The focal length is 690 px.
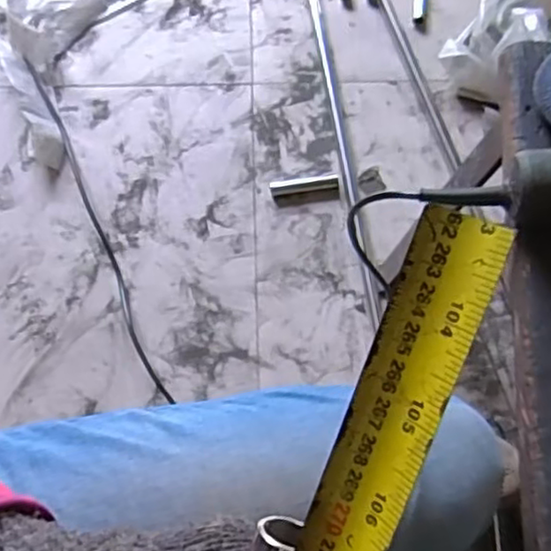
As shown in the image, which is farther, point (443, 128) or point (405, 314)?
point (443, 128)

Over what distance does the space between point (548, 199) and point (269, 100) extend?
608 mm

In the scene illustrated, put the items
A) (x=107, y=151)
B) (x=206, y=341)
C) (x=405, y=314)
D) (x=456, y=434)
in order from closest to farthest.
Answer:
(x=405, y=314), (x=456, y=434), (x=206, y=341), (x=107, y=151)

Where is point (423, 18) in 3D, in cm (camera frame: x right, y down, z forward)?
(22.6, -38.7, 108.1)

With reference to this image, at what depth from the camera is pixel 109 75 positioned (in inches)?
41.70

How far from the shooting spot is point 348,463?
170 mm

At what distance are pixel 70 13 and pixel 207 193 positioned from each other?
345 mm

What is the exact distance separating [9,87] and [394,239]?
1.951ft

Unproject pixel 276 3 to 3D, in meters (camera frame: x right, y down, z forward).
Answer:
(0.003, -0.412, 1.100)

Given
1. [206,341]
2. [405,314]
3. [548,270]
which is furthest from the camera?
[206,341]

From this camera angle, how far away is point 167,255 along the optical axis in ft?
3.17

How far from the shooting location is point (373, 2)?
3.593ft

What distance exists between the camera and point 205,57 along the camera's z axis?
3.505 feet

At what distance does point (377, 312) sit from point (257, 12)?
0.51m

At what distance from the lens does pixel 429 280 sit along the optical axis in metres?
0.17

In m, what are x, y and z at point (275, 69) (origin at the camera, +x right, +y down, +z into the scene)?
(0.000, -0.304, 1.063)

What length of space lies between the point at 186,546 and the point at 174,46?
3.206 ft

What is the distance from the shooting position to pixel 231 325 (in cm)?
93.3

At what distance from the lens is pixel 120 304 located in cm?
94.0

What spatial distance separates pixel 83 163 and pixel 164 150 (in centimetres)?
11.5

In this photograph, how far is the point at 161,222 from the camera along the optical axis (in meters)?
0.98

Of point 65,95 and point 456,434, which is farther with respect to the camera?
point 65,95

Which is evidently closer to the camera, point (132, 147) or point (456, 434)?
point (456, 434)
